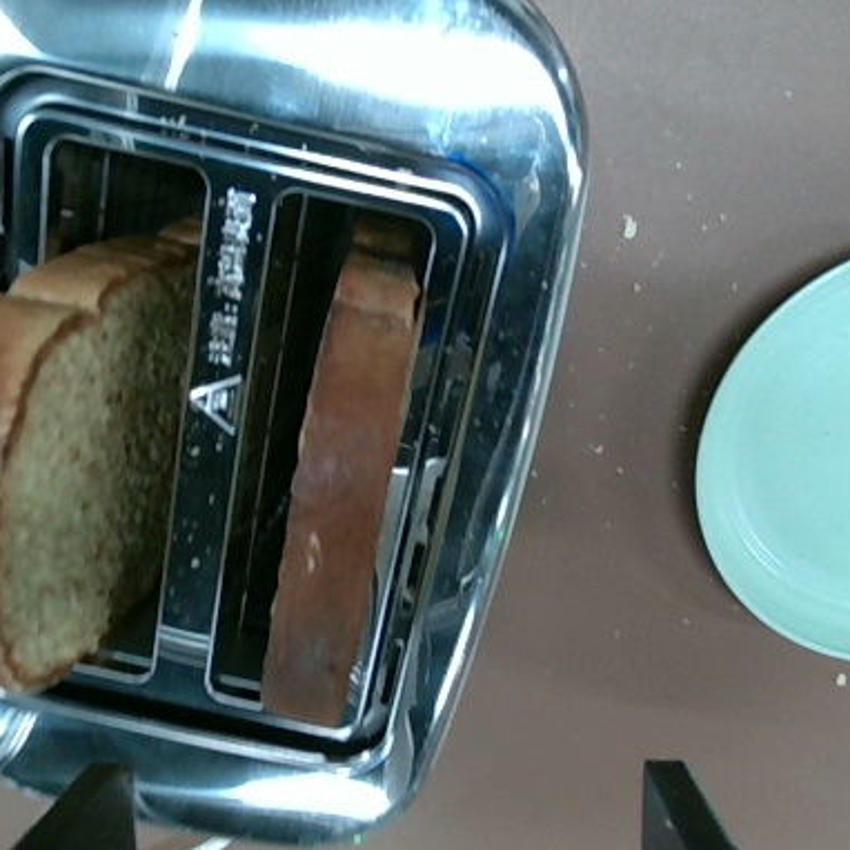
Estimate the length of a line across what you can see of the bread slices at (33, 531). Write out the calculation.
True span: about 10.3 cm
Edges: (13, 690), (70, 251)
Span in pixels = sqrt((70 - 13)^2 + (690 - 251)^2) = 443 px
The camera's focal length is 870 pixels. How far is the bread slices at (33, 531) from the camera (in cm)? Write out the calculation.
Depth = focal length * true span / span in pixels = 870 * 10.3 / 443 = 20.2 cm
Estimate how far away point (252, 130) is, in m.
0.18
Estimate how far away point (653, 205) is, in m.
0.36
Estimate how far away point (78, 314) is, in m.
0.18
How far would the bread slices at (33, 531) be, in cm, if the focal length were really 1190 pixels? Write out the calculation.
Depth = focal length * true span / span in pixels = 1190 * 10.3 / 443 = 27.7 cm
